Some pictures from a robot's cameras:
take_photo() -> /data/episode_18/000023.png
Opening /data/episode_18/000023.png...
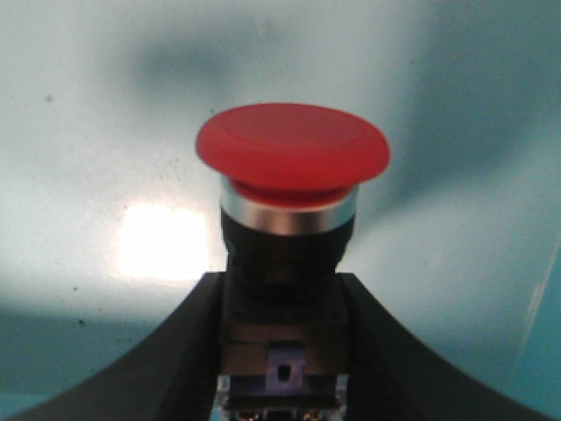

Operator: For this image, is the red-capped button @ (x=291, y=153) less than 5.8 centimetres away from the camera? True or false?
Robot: false
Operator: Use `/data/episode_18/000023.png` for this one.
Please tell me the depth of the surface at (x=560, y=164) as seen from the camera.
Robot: approx. 15.0 centimetres
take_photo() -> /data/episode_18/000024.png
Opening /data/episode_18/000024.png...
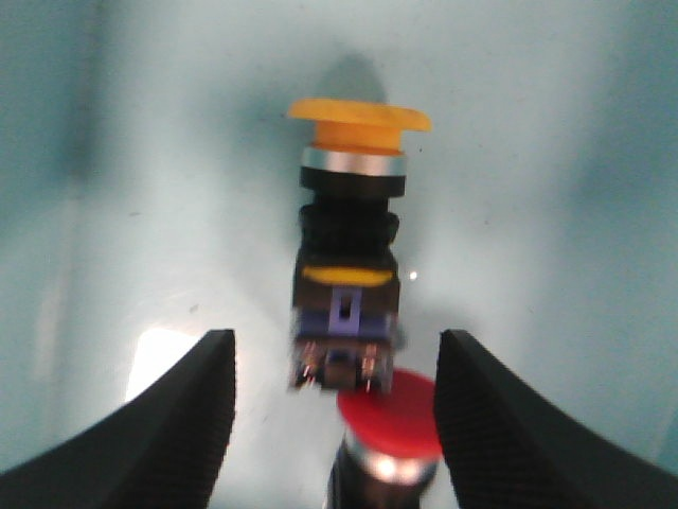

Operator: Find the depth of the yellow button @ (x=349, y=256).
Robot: approx. 14.3 centimetres
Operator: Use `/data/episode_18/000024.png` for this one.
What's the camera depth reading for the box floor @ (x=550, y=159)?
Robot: approx. 17.5 centimetres
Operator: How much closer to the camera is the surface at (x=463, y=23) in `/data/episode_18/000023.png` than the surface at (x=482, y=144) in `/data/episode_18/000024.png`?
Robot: 3.8 centimetres
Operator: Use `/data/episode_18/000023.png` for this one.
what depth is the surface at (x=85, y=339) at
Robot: approx. 17.2 centimetres
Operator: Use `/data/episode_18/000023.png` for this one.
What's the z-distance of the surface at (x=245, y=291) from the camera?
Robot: approx. 9.5 centimetres
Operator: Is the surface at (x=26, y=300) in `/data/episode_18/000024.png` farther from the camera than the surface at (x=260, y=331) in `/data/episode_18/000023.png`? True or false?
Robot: true
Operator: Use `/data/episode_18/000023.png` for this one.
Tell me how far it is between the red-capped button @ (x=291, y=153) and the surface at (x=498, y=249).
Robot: approx. 11.7 centimetres
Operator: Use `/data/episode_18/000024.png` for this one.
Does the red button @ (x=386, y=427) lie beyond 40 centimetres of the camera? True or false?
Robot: false
